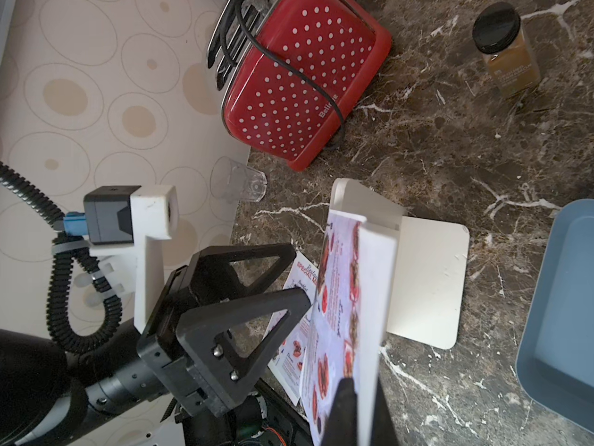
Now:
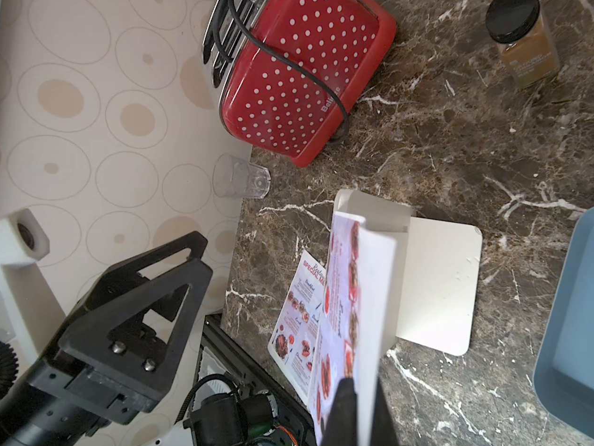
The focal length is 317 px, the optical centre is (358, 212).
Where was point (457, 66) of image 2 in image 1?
[448, 77]
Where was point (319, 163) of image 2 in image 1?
[315, 167]
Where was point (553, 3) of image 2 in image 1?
[534, 22]
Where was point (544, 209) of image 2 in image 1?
[526, 208]
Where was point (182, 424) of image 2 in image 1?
[174, 419]
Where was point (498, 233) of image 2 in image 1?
[485, 231]
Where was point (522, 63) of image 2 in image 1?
[505, 73]
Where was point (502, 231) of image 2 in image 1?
[488, 230]
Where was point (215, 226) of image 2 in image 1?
[210, 229]
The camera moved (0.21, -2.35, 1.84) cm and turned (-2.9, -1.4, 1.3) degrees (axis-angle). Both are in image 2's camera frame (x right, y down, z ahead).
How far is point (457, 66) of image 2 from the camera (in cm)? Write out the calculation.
In image 1: (448, 77)
Lens distortion: small, but non-square pixels can throw off triangulation
Depth: about 42.2 cm
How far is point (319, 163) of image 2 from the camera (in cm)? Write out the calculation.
In image 1: (315, 167)
Lens distortion: small
Without the rotation = (315, 167) rotated by (2.9, 1.4, -1.3) degrees = (321, 152)
Disparity in y = 152 - 163 = -11 px
Pixels from centre = 152 - 212 = -60 px
Depth = (focal length * move down - pixels from centre * move ahead) / disparity = (317 * (-2.35) - (-60) * 1.84) / (-11) = (-744.95 - (-110.4)) / (-11) = -634.55 / (-11) = 57.7 cm
